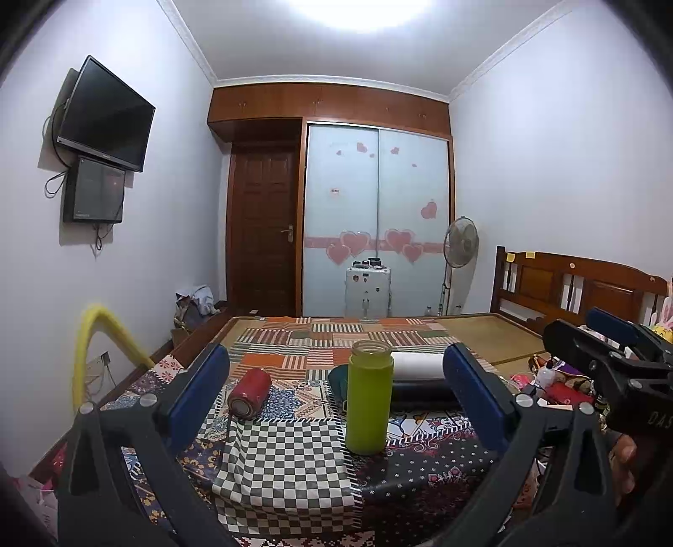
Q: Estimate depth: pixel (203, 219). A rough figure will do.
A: Approx. 2.3 m.
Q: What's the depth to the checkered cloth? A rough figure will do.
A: Approx. 0.3 m.
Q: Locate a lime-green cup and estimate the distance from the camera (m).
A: (369, 400), 0.3 m
